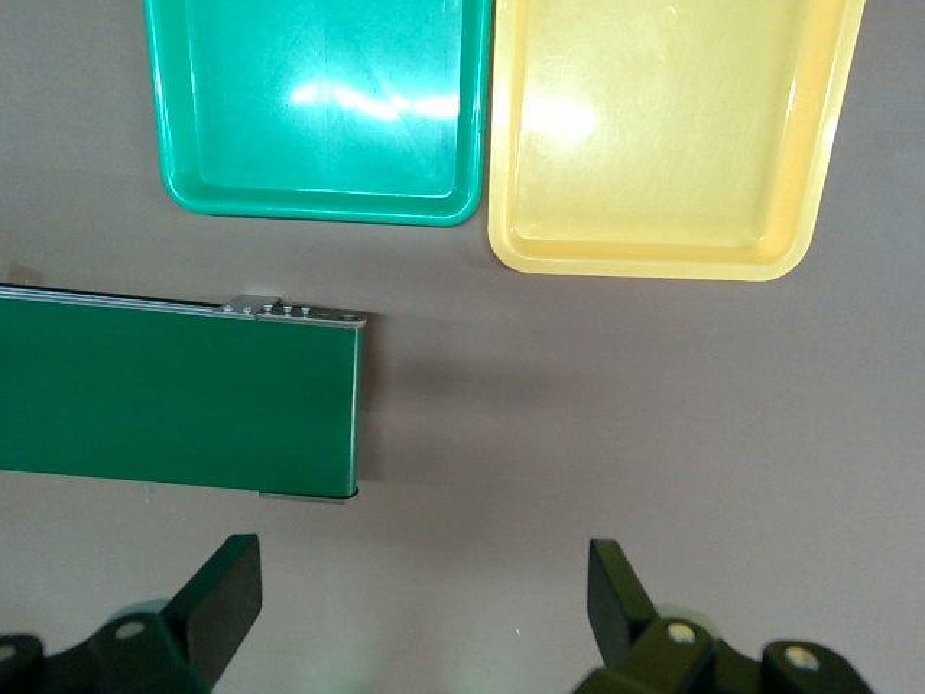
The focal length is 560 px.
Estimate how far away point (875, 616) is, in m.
0.60
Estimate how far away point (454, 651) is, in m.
0.61
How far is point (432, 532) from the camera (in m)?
0.57
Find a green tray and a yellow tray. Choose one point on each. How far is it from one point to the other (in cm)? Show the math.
Green tray: at (312, 109), depth ~ 44.4 cm
Yellow tray: at (662, 130), depth ~ 45.0 cm
Gap across the image ~ 28.2 cm
Depth gap = 45.0 - 44.4 = 0.6 cm
Total distance = sqrt(gap across the image**2 + depth gap**2) = sqrt(28.2**2 + 0.6**2) = 28.2 cm
